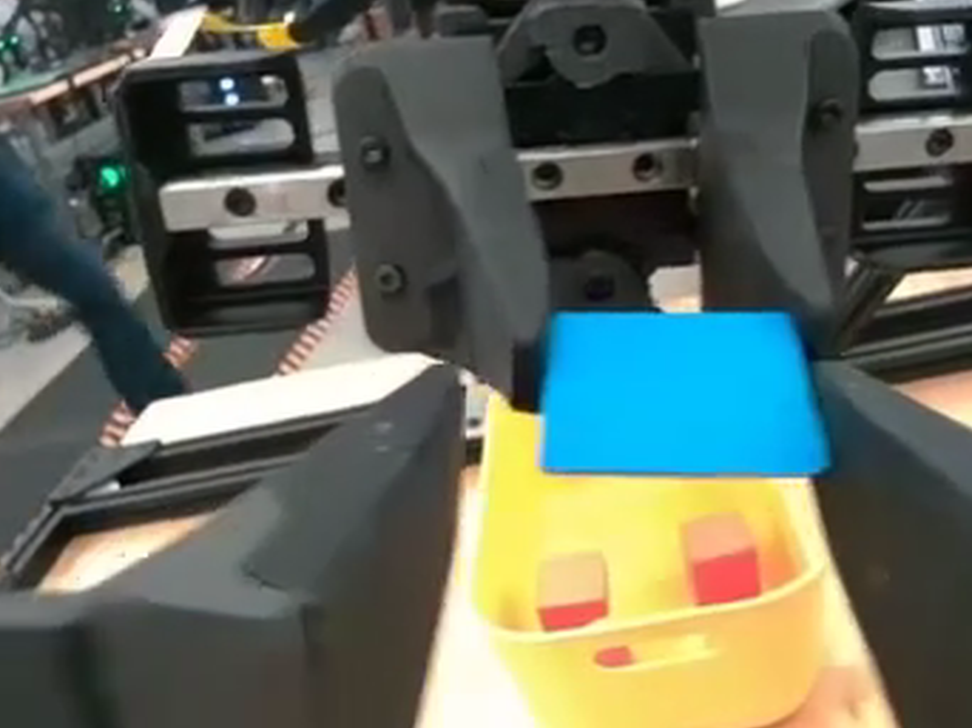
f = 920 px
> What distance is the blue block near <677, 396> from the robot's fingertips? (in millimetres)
11
